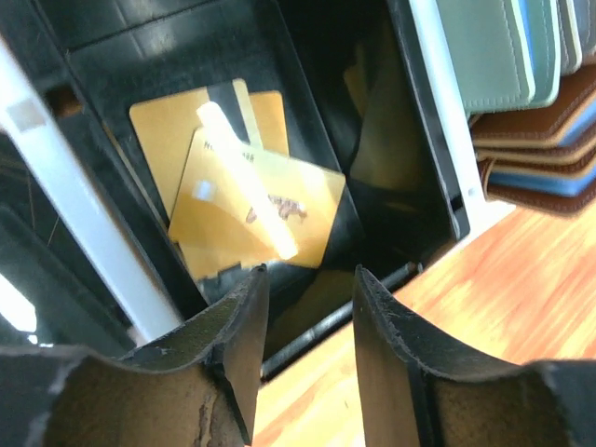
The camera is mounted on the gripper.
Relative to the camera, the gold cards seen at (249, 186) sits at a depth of 20cm.
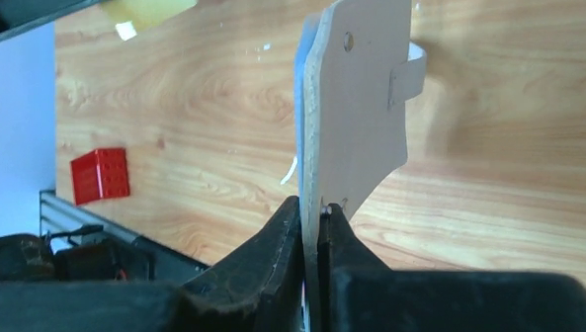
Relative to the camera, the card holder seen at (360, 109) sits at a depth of 16cm.
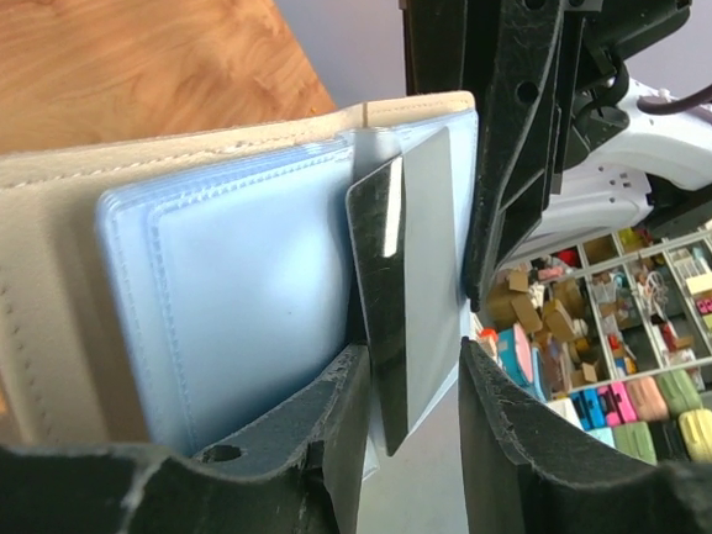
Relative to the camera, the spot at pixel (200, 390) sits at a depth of 10cm.
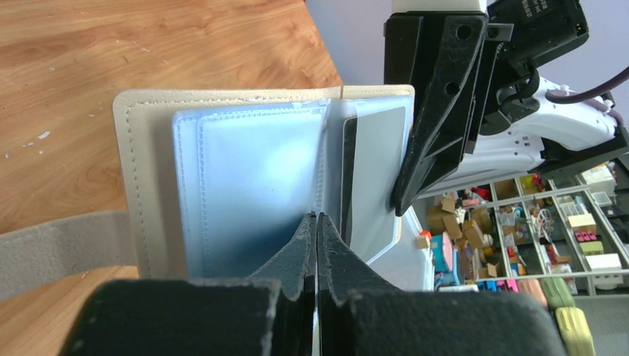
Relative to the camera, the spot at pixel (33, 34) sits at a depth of 24cm.
